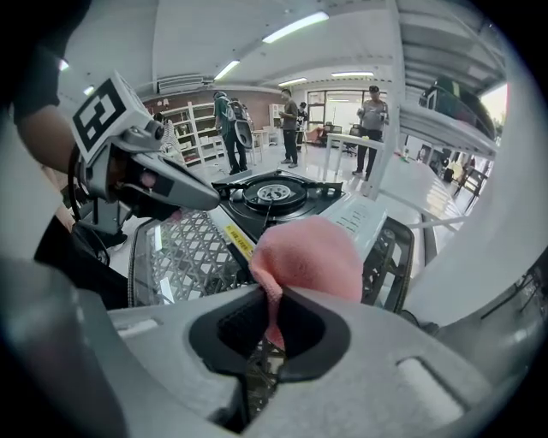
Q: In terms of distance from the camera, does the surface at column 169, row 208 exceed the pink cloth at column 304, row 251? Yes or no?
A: yes
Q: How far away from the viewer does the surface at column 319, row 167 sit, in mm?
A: Depth: 2684 millimeters.
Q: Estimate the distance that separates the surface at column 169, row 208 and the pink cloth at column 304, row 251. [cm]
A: About 17.7 centimeters, straight-line.
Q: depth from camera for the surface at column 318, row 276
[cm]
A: Depth: 10.5 centimeters.
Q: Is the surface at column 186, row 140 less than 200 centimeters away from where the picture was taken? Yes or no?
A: no
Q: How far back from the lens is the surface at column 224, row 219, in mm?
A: Roughly 201 millimeters.
